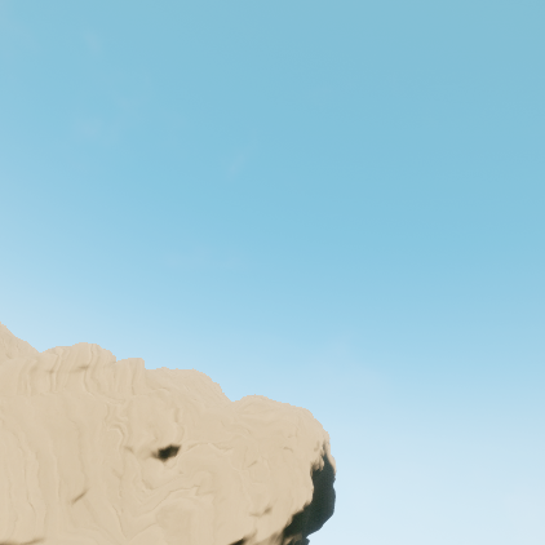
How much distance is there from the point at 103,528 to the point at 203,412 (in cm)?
1346

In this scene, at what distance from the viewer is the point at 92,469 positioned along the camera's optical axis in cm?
3400

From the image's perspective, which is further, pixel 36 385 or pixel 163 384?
pixel 163 384

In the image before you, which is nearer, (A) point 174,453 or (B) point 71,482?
(B) point 71,482

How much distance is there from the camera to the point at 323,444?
40977mm

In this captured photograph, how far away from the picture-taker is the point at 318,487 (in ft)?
139

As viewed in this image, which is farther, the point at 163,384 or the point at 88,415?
the point at 163,384

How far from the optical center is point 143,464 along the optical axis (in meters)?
36.4

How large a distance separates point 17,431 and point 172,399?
1301cm

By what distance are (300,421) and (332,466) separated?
26.1 feet

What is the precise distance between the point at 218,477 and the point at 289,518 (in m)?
6.49

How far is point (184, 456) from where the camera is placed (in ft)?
118

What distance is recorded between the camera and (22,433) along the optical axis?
109 feet

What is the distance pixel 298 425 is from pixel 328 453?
802 centimetres

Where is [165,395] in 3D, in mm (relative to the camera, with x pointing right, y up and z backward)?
(-10545, -12473, -40946)

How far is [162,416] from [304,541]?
1631 cm

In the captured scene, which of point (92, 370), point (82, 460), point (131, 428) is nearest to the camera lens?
point (82, 460)

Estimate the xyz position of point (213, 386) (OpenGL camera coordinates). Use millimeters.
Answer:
(-8987, -17882, -63228)

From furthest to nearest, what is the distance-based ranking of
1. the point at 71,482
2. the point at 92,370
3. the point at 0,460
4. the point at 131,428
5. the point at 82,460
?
the point at 92,370 > the point at 131,428 > the point at 82,460 > the point at 71,482 > the point at 0,460

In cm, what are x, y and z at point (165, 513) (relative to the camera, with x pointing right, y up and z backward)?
(-792, -1809, -3079)

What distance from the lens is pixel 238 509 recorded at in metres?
31.8

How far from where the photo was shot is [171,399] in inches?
1597

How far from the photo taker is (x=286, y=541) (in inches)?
1281
